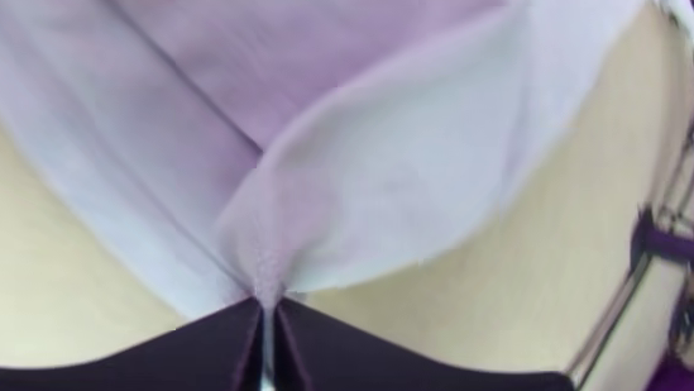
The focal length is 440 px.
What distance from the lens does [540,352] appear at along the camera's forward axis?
0.251 metres

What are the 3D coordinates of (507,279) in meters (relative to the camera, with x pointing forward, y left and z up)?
(0.209, -0.082, -0.041)

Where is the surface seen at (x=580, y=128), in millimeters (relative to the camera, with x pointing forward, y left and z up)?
(229, -139, 38)

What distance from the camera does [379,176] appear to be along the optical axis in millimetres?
155

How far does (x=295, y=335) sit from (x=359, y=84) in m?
0.098

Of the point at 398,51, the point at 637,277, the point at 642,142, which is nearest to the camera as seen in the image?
the point at 398,51

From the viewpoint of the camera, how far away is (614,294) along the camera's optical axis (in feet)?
1.026

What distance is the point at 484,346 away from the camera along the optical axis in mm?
211

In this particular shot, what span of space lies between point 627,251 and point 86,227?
1.228 feet

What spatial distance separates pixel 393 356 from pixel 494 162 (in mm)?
142

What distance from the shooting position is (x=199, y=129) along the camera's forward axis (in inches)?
4.71

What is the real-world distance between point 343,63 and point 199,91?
0.050 metres

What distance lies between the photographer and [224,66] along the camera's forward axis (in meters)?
0.121

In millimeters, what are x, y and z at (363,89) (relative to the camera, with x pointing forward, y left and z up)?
(147, -6, 36)

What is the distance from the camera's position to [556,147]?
0.706ft

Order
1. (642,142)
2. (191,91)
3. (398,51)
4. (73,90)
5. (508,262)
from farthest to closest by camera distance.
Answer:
(642,142) → (508,262) → (398,51) → (191,91) → (73,90)

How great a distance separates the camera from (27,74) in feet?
0.289

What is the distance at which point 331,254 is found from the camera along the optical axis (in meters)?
0.148

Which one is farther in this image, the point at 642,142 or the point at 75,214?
the point at 642,142

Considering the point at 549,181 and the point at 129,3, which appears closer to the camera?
the point at 129,3

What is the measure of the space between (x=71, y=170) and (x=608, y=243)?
32.7 cm

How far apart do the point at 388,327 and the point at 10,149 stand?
147mm

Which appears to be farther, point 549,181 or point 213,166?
point 549,181
